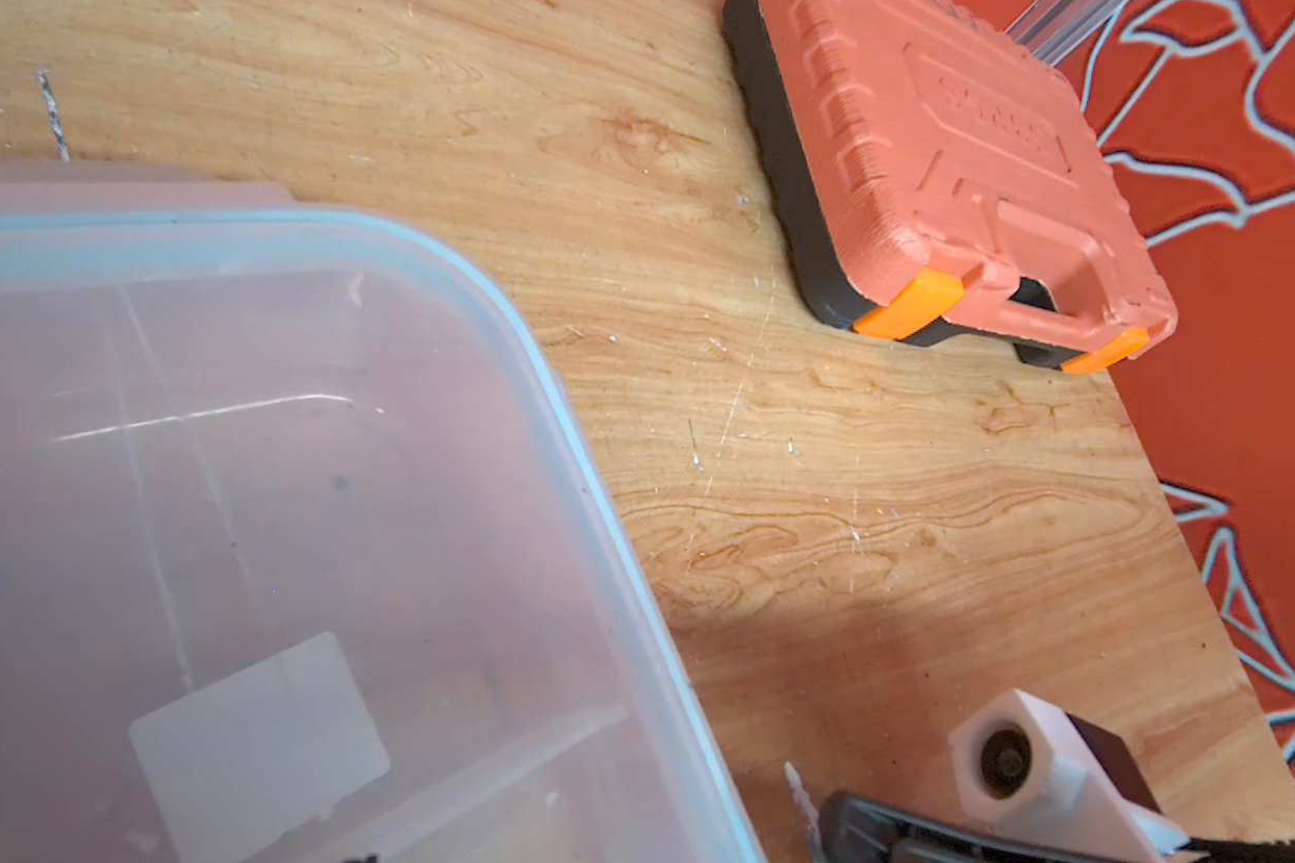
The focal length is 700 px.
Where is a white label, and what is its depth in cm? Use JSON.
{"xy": [254, 755], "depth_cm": 15.5}
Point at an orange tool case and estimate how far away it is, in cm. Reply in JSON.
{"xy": [955, 217], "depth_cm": 30.3}
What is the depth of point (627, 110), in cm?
30.3
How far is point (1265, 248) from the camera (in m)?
0.470
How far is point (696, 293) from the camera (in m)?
0.286
